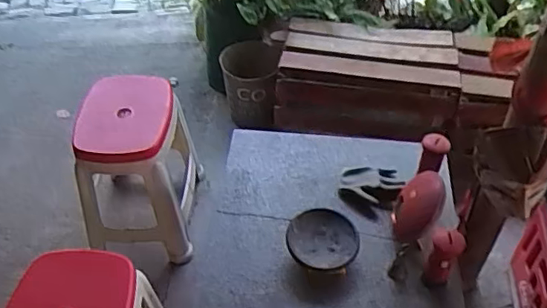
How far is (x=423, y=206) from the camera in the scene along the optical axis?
124.9 cm

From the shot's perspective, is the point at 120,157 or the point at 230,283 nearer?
the point at 230,283

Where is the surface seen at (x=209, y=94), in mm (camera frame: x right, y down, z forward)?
(-232, -216, 2046)

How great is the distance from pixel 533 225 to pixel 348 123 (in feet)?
2.013

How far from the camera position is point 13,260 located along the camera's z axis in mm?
1647

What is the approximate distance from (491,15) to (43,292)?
1740mm

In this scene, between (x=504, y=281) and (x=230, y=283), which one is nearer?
(x=230, y=283)

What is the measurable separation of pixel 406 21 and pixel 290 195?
100.5 centimetres

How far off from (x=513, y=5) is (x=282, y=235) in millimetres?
1280

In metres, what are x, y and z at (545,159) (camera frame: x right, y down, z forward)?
(0.473, 0.010, 0.989)

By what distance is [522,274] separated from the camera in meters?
1.564

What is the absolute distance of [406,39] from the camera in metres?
1.846

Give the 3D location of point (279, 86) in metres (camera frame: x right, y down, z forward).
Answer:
(0.020, -0.210, 1.770)

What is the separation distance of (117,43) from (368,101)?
38.27 inches

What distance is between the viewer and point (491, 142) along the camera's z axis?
1.030 m

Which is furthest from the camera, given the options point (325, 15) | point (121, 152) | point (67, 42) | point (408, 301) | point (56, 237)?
point (67, 42)

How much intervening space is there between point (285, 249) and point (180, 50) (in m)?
1.155

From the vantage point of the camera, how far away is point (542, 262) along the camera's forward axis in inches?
57.02

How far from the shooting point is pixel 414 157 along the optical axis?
1.458 metres

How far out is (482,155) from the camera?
3.478 ft

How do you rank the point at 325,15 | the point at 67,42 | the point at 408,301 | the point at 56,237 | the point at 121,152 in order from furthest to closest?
1. the point at 67,42
2. the point at 325,15
3. the point at 56,237
4. the point at 121,152
5. the point at 408,301

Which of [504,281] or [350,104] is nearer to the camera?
[504,281]

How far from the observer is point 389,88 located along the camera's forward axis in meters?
1.735
